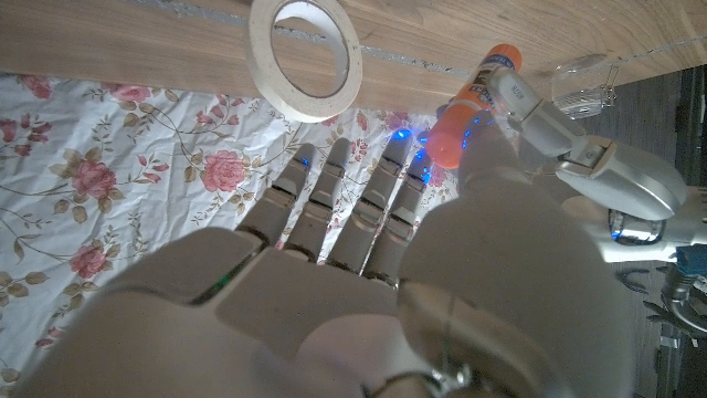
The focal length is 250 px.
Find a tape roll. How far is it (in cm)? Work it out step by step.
Location: (307, 108)
Edges: (248, 61), (361, 61)
Size in the image = 361 - 248 = 113 px
Real size ~ 11.2 cm
Depth = focal length * real size / size in the image = 250 * 11.2 / 113 = 24.8 cm
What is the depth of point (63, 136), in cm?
38.7
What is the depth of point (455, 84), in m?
0.52
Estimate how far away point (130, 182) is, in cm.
43.0
